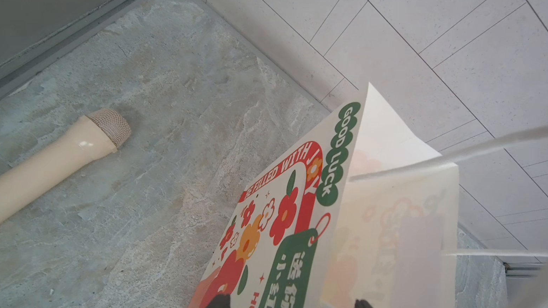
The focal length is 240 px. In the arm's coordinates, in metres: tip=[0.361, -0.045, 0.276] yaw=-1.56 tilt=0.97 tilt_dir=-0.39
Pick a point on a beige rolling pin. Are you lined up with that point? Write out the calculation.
Beige rolling pin: at (37, 172)
Going straight down, the gripper lands at: (186, 287)
Error right in the image ≈ -0.167 m
Error up in the image ≈ 0.108 m
Image right, in the arm's axes = (cos(yaw), sin(yaw)) = (cos(-1.56), sin(-1.56)) = (0.011, -1.000)
Image up, in the arm's axes = (-sin(yaw), cos(yaw)) = (1.000, 0.011)
Move = error right · image right + error up · image up = -0.167 · (0.011, -1.000) + 0.108 · (1.000, 0.011) = (0.106, 0.168) m
Target = tip + move = (0.361, -0.045) + (0.106, 0.168) = (0.467, 0.123) m
Length of the move = √(0.106² + 0.168²) = 0.199 m
Lined up (within 0.02 m)? 0.199 ≥ 0.02, so no
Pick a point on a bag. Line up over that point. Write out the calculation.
Bag: at (331, 238)
Going straight down, the gripper lands at: (186, 287)
Error right in the image ≈ 0.016 m
Error up in the image ≈ 0.025 m
Image right, in the arm's axes = (cos(yaw), sin(yaw)) = (cos(-1.56), sin(-1.56)) = (0.011, -1.000)
Image up, in the arm's axes = (-sin(yaw), cos(yaw)) = (1.000, 0.011)
Move = error right · image right + error up · image up = 0.016 · (0.011, -1.000) + 0.025 · (1.000, 0.011) = (0.025, -0.016) m
Target = tip + move = (0.361, -0.045) + (0.025, -0.016) = (0.386, -0.061) m
Length of the move = √(0.025² + (-0.016)²) = 0.030 m
Lined up before the move (within 0.02 m)? 0.030 ≥ 0.02, so no
